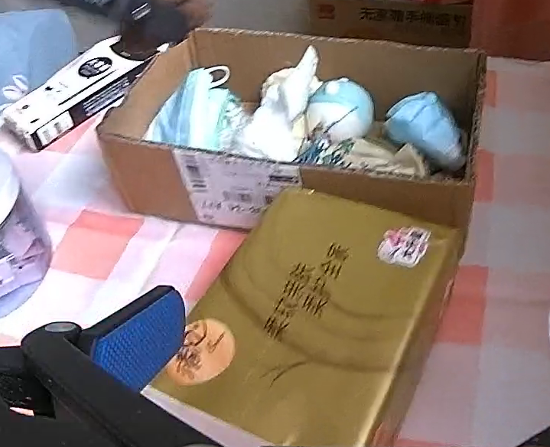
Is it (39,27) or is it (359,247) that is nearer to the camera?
(359,247)

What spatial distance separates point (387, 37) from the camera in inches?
42.09

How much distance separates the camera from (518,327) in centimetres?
27.9

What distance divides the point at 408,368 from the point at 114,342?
145 mm

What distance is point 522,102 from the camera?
0.423 meters

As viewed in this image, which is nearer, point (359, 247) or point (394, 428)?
point (394, 428)

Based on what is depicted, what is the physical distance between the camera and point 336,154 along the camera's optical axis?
0.346 meters

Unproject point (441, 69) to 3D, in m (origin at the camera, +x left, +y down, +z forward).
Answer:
(-0.113, -0.106, 0.370)

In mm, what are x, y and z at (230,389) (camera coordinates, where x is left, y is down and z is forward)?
(19, 64, 215)

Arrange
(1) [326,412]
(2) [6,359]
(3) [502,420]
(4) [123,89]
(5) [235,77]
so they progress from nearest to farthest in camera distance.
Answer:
(2) [6,359], (1) [326,412], (3) [502,420], (5) [235,77], (4) [123,89]

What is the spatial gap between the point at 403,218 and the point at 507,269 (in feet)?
0.288

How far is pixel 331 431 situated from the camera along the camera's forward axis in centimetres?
19.7

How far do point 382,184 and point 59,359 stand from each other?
223 millimetres

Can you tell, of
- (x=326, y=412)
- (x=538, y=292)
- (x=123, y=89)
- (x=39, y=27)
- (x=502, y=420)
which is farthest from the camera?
(x=39, y=27)

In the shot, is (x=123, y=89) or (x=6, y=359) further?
(x=123, y=89)

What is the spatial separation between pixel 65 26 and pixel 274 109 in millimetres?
760

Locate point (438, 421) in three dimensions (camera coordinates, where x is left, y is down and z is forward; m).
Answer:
(-0.074, 0.095, 0.250)

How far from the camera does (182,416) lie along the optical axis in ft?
0.690

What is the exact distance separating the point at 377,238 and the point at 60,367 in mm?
195

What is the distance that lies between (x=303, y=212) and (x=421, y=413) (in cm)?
11.3

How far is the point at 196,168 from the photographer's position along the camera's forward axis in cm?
32.7

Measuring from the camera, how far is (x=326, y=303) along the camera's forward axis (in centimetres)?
23.7

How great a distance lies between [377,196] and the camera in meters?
0.289
